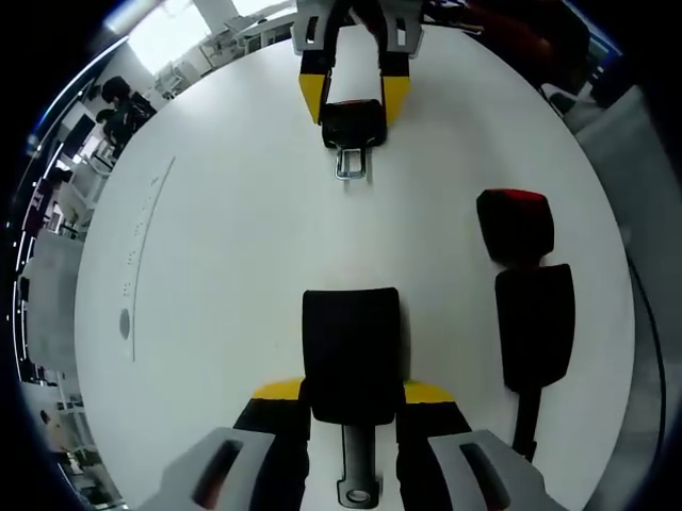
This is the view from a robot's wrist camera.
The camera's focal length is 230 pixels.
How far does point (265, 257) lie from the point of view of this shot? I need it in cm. Approximately 16 centimeters.
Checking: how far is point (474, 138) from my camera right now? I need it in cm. Approximately 16 centimeters.
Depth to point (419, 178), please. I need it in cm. Approximately 16 centimeters.
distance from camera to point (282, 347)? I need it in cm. Approximately 14 centimeters.
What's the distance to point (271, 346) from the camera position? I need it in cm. Approximately 14 centimeters.
